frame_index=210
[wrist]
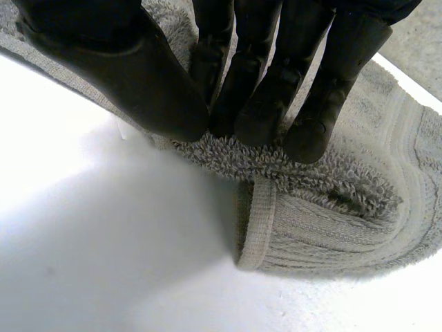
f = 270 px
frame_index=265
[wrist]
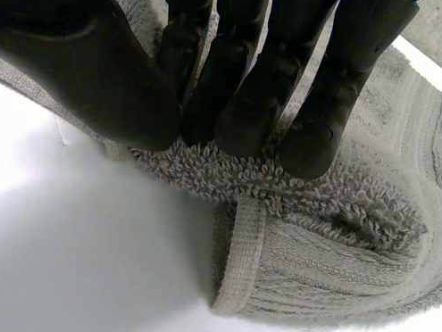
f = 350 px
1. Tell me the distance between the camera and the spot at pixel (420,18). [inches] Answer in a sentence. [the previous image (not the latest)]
The spot at pixel (420,18) sits about 20.0 inches away.
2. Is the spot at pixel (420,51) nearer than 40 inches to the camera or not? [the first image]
yes
